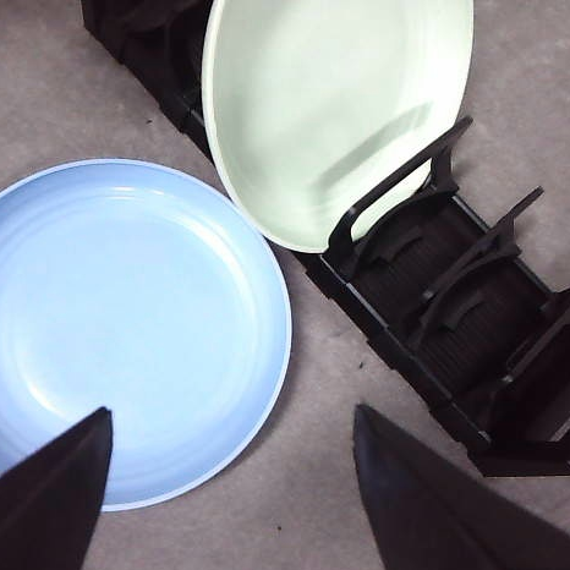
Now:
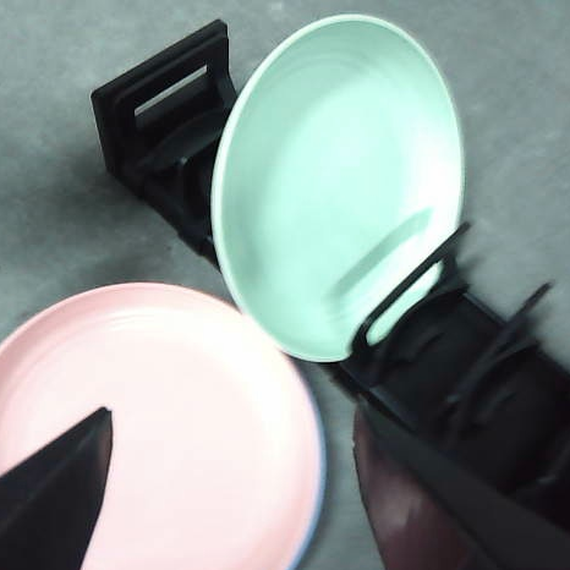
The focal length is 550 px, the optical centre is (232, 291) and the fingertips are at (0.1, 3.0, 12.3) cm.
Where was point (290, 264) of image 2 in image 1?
[279, 147]
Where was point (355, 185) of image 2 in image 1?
[355, 68]
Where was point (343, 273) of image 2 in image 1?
[331, 164]
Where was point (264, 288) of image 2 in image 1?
[250, 171]
